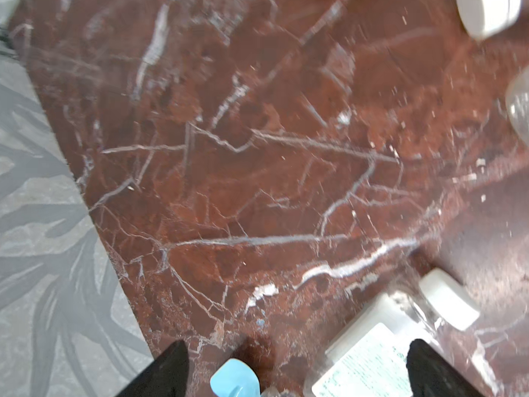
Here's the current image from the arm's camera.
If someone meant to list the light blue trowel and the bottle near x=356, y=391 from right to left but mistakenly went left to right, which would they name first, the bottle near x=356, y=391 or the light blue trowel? the light blue trowel
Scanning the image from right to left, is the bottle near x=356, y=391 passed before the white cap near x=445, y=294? no
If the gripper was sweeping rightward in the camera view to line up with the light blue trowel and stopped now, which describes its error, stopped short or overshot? overshot
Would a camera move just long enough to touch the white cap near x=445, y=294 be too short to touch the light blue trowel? yes
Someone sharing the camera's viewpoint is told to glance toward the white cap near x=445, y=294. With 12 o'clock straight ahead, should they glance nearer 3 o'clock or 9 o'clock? 3 o'clock
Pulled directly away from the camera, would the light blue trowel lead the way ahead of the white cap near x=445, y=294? yes
